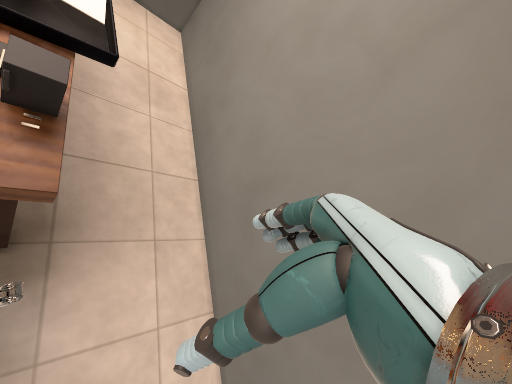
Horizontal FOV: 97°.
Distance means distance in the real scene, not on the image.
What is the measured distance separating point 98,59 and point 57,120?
0.921ft

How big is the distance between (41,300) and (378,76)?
1.79m

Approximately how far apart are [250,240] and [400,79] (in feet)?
3.60

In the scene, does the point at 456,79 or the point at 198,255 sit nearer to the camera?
the point at 456,79

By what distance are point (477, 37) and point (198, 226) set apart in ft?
5.68

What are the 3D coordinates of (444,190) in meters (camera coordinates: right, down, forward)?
(0.664, -0.005, 0.802)

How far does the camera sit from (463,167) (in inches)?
30.53

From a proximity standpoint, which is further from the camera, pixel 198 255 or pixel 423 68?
pixel 198 255

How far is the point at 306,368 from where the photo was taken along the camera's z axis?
41.56 inches

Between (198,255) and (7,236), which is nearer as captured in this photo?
(7,236)

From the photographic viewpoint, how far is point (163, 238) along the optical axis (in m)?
1.50

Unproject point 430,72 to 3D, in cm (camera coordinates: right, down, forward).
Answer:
(67.3, -46.1, 87.8)

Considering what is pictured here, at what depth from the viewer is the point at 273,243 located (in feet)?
4.21

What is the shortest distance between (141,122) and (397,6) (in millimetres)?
1684

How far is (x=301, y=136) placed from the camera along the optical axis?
4.098ft

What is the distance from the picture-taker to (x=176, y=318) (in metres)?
1.37

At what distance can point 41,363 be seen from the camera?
3.063ft

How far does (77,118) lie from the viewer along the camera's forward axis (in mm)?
1407

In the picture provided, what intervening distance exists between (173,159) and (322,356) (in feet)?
5.21

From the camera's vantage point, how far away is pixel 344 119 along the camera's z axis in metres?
1.09

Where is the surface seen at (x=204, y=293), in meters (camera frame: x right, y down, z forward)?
(-0.353, 0.696, 1.561)

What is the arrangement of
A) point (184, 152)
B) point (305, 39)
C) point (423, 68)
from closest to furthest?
point (423, 68) → point (305, 39) → point (184, 152)

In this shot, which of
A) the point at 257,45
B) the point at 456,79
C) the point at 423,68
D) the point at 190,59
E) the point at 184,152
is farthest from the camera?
the point at 190,59
